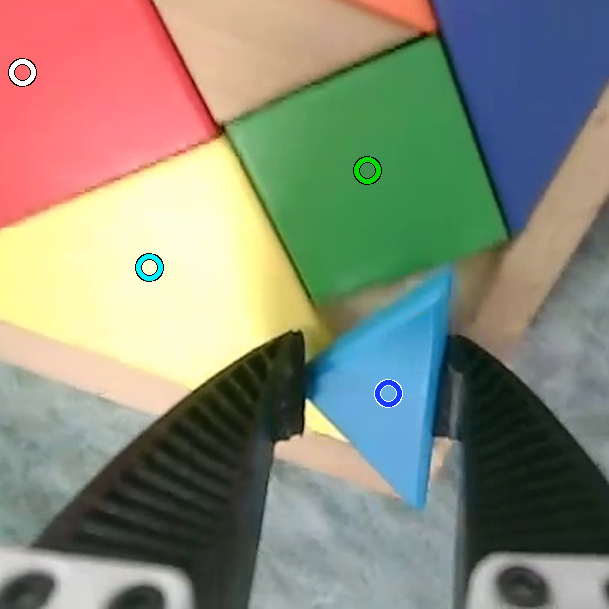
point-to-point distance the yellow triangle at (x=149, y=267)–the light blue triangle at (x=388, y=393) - 51mm
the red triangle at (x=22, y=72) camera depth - 113mm
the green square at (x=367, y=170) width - 38mm
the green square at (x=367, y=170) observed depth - 115mm
